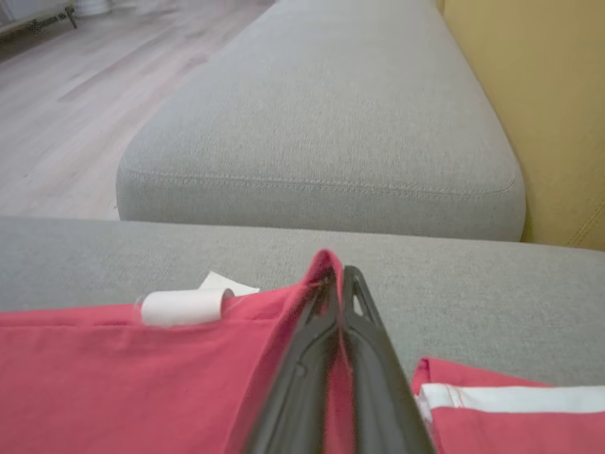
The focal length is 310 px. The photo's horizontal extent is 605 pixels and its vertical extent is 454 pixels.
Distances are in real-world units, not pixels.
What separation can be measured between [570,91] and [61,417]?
52.5 centimetres

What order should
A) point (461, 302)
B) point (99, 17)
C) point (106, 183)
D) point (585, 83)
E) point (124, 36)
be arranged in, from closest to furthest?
point (461, 302) → point (585, 83) → point (106, 183) → point (124, 36) → point (99, 17)

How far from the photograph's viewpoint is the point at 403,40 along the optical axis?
65.2cm

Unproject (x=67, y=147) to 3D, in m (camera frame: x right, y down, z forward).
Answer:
(-0.811, -0.272, 1.169)

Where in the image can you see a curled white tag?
(183, 306)

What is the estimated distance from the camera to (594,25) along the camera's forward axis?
0.997 ft

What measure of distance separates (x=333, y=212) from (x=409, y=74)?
31.2 centimetres

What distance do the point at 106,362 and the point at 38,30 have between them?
3288 mm

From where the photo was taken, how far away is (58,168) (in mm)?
1073

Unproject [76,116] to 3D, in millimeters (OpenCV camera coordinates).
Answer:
(-892, -436, 1341)

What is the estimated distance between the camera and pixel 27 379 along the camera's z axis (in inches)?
6.39

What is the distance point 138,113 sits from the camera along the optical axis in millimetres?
1321

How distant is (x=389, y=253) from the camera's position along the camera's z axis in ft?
0.821

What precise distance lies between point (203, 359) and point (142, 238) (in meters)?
0.166

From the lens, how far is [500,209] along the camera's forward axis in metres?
0.354

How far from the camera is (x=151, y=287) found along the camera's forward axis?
226mm

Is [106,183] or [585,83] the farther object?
[106,183]

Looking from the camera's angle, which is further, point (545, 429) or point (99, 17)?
point (99, 17)
